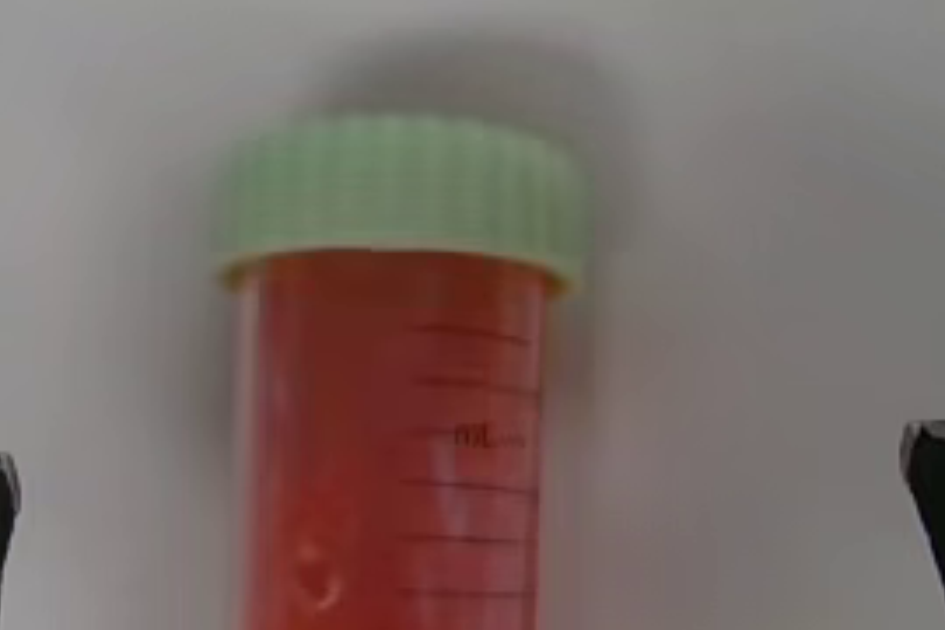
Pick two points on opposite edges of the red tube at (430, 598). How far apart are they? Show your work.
True span ≈ 2.7 cm
Endpoints: (246, 598), (537, 598)
Apparent span = 537 - 246 = 291 px
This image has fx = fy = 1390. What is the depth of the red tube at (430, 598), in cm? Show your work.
Depth = focal length · true span / apparent span = 1390 · 2.7 / 291 = 12.9 cm
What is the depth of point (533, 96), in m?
0.146
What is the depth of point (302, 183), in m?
0.127
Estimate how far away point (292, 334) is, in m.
0.128
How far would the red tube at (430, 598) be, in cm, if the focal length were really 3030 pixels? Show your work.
Depth = focal length · true span / apparent span = 3030 · 2.7 / 291 = 28.1 cm
